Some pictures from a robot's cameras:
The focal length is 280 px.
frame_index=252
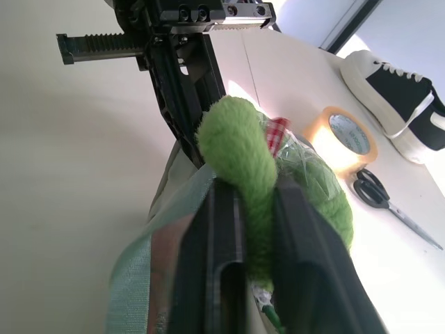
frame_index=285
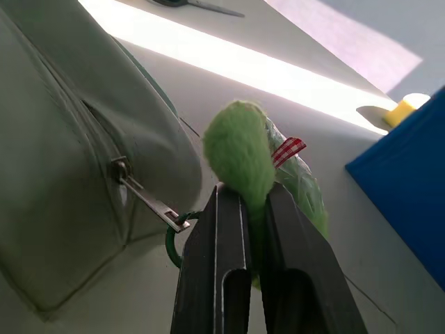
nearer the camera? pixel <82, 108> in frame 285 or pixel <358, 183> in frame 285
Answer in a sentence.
Pixel <82, 108> in frame 285 is closer to the camera.
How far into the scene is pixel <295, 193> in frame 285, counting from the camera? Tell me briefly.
Looks like 105 mm.
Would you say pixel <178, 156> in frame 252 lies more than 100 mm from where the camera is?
Yes.
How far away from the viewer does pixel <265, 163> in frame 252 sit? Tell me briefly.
Approximately 74 mm.
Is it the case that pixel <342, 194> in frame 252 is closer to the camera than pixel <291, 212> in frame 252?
No.
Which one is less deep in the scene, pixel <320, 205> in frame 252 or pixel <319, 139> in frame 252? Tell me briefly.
Pixel <320, 205> in frame 252, by the look of it.
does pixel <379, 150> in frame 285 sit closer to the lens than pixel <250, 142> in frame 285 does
No.
